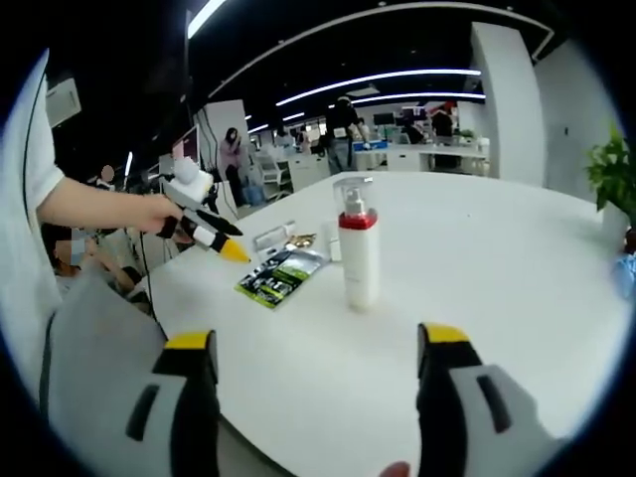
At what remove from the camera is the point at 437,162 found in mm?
2581

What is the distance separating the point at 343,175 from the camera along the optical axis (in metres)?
1.148

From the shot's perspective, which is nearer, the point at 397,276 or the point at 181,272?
the point at 397,276

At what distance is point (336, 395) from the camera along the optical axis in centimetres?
16.0

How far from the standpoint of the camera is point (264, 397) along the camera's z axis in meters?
0.165

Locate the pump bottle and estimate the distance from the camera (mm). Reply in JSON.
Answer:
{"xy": [359, 249], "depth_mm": 219}

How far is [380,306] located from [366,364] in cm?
9.0

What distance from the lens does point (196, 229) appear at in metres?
0.279

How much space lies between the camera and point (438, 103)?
3.897m

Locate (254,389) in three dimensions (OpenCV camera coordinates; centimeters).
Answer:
(-6.6, 16.5, 17.5)

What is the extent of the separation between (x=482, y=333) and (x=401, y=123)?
5.198 metres

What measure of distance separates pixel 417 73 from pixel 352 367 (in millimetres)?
5175

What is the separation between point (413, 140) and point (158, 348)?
4.597 meters

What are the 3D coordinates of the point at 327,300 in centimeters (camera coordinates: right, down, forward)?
(1.6, 9.2, 29.2)

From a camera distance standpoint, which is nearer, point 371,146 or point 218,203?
point 218,203

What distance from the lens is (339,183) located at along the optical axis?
21.8 centimetres

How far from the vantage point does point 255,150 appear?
3497mm

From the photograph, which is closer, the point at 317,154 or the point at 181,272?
the point at 181,272
